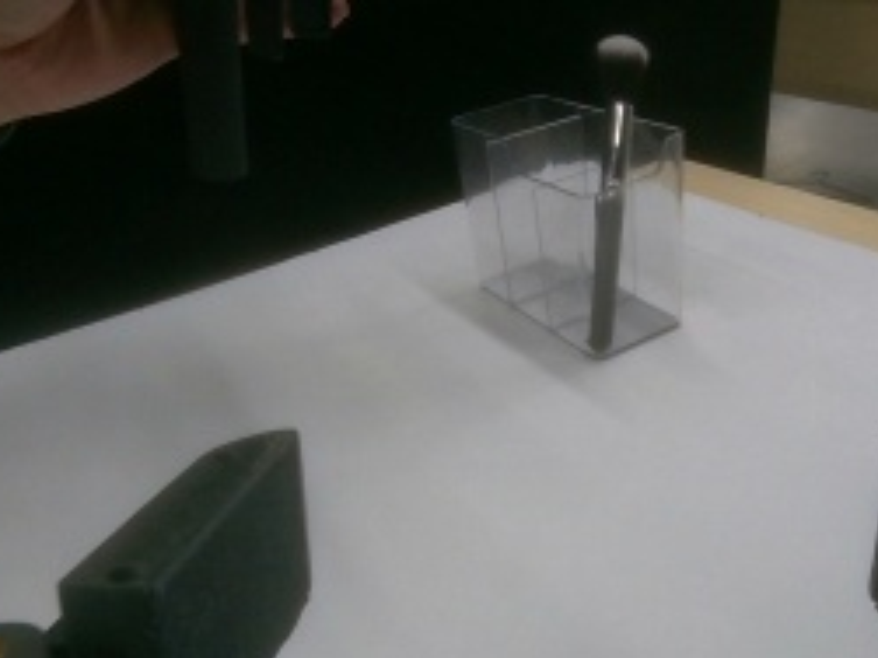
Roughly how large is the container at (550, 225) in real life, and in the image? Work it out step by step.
True size ≈ 13.3 cm
Edges: (564, 337), (569, 102)
Size in pixels = sqrt((569 - 564)^2 + (337 - 102)^2) = 235 px
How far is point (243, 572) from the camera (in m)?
0.079
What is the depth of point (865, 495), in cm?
28.8
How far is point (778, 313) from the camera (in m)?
0.403
